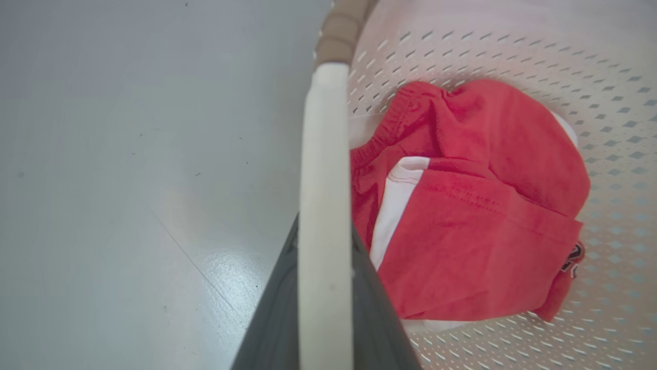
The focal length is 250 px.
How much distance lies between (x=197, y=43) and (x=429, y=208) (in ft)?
0.69

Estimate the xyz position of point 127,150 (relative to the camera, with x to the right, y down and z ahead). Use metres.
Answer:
(-0.149, -0.033, 0.185)

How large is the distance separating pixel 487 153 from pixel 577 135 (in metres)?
0.10

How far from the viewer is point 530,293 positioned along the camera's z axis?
0.578ft

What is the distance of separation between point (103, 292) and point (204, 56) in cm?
19.5

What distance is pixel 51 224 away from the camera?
17.4 cm

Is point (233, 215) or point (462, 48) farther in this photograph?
point (233, 215)

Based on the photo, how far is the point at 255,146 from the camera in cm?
20.5

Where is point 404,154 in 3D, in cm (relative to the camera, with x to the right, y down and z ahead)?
(4.8, -2.6, 15.9)

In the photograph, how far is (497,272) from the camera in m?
0.16

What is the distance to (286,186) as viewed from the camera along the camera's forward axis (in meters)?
0.20

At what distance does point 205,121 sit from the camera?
0.645ft

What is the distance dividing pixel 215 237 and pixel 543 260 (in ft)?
0.79

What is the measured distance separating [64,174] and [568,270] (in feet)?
1.26

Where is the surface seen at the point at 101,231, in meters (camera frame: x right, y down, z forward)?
(-0.167, 0.027, 0.182)

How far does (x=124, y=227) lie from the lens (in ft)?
0.61

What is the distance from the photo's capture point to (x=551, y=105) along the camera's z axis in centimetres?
18.3

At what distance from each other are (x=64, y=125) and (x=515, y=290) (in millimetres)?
340

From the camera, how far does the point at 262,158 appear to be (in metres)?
0.20
